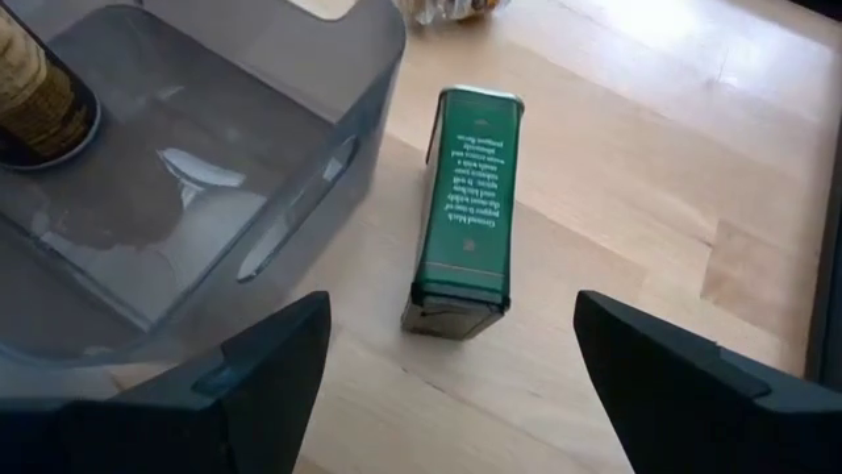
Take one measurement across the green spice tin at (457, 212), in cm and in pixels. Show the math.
True span ≈ 2.8 cm
Endpoints: (425, 207), (511, 221)
Span in the image = √((511 − 425)² + (221 − 207)²) = 87 px
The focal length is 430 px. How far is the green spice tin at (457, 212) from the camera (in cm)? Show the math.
Distance from the camera = focal length × true span / span in the image = 430 × 2.8 / 87 = 13.8 cm
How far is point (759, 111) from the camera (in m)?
0.248
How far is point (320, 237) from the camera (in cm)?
19.4
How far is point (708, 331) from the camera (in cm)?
19.4
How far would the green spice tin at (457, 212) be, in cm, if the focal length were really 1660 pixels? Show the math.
Distance from the camera = focal length × true span / span in the image = 1660 × 2.8 / 87 = 53.4 cm
